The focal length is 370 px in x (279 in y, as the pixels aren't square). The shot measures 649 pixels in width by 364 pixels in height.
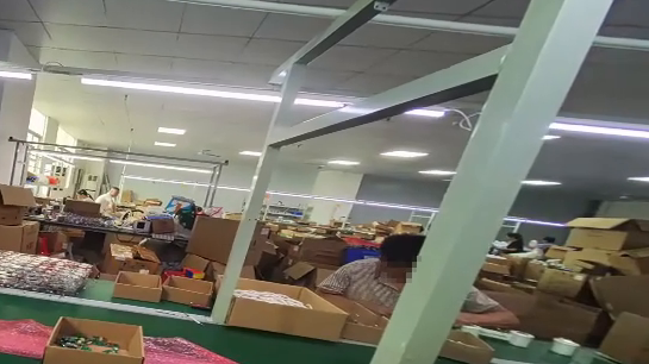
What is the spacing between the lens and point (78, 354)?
608 millimetres

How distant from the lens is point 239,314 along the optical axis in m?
1.251

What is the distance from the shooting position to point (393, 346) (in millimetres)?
525

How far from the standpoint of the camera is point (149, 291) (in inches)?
49.50

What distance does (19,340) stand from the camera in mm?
632

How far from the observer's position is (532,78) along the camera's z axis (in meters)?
0.534

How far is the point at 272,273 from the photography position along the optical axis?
4.053 m

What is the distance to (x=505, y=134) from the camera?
1.750 feet

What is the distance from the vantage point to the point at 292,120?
1.188 m
